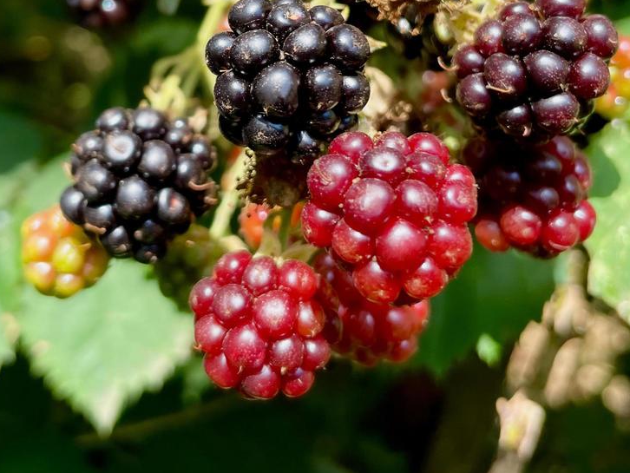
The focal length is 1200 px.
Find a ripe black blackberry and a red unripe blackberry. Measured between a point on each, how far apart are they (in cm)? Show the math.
Ripe black blackberry: pixel (288, 75), depth ≈ 12.7 cm
Red unripe blackberry: pixel (390, 213), depth ≈ 12.6 cm
Difference across the image ≈ 1.8 cm
Depth difference = 12.7 - 12.6 = 0.1 cm
Straight-line distance = √(difference across the image² + depth difference²) = √(1.8² + 0.1²) = 1.8 cm
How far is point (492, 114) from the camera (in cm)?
13.6
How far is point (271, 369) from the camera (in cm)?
13.1
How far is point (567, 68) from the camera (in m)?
0.132
